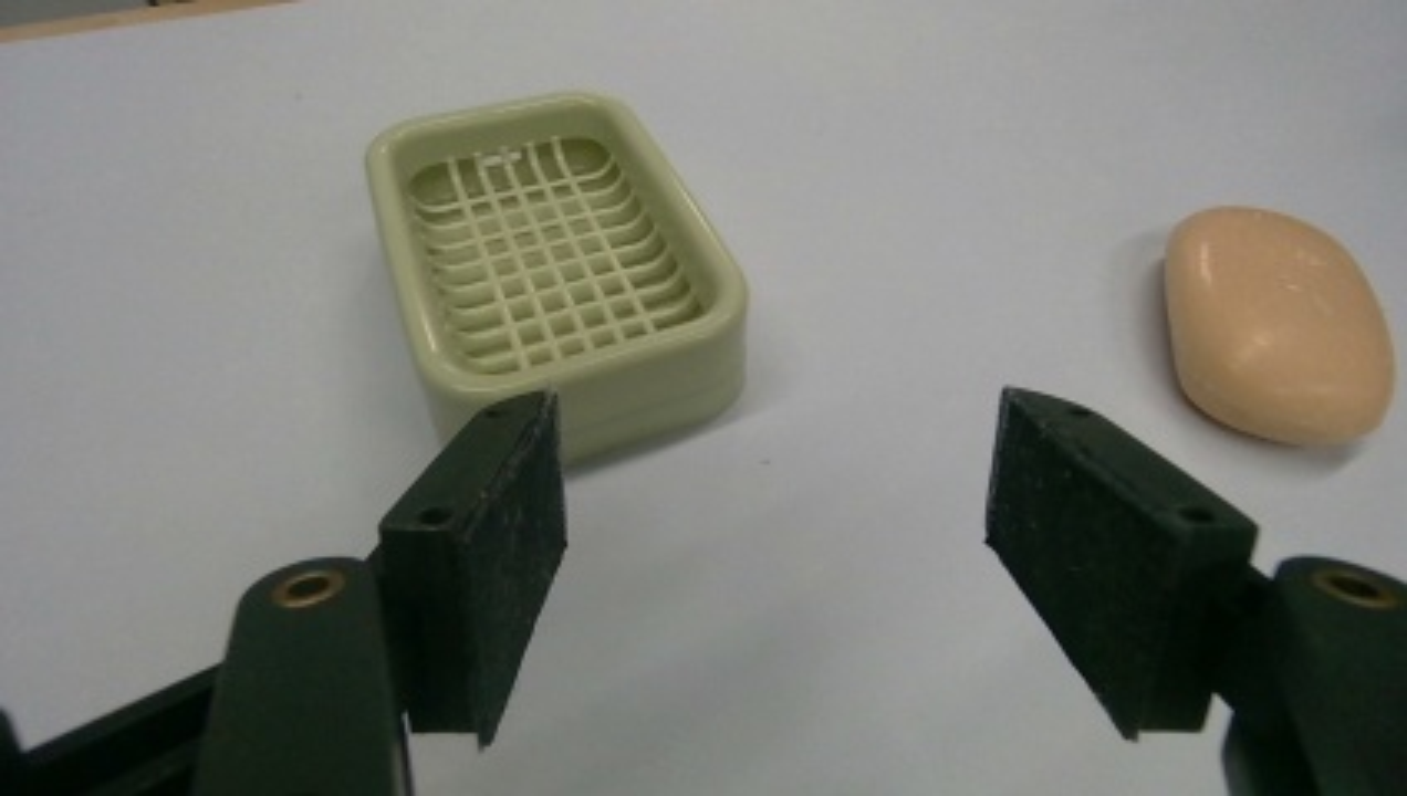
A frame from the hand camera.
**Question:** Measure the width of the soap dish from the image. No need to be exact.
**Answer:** Around 3 inches

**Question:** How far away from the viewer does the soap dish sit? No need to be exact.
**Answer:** Around 8 inches

